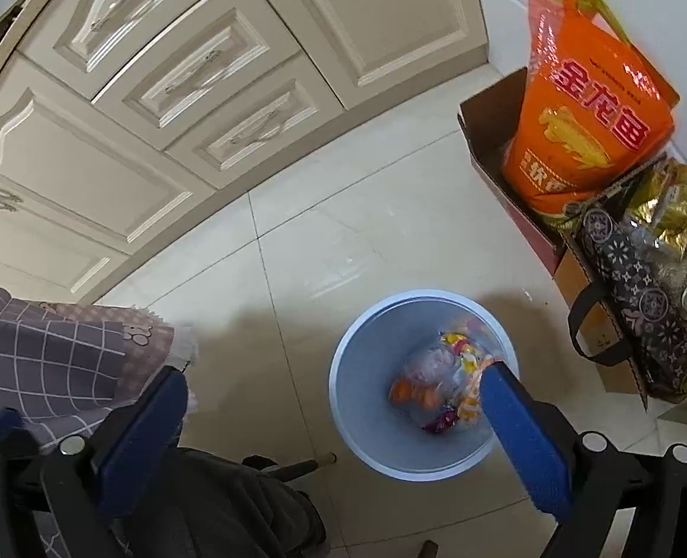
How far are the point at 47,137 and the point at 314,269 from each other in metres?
0.71

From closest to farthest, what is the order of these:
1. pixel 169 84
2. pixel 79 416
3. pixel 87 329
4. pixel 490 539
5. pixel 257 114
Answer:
1. pixel 79 416
2. pixel 87 329
3. pixel 490 539
4. pixel 169 84
5. pixel 257 114

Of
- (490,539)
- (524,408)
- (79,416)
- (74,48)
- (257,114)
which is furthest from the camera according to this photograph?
(257,114)

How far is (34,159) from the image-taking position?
1.940ft

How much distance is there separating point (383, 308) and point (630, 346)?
1.075 feet

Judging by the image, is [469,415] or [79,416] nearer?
[79,416]

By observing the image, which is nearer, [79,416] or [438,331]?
[79,416]

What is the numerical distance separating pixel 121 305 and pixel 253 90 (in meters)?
0.90

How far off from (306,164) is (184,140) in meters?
0.34

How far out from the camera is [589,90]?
37.9 cm

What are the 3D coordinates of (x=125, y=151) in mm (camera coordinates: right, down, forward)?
(-507, -293, 708)

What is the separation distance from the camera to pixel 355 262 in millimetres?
819

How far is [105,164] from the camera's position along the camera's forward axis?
2.335 feet

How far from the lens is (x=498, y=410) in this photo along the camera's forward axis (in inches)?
3.91

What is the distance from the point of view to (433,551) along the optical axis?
54.4 centimetres

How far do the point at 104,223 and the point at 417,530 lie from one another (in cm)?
110.3

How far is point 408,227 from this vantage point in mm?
790

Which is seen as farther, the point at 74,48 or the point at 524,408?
the point at 74,48

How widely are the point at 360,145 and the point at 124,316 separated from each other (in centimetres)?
70.2

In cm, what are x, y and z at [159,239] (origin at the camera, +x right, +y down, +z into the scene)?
(-57.5, -12.2, 104.2)

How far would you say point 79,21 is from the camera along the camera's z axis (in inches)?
15.45

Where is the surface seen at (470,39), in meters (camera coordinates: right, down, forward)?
(0.313, -0.575, 0.711)

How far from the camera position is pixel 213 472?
1.001 ft
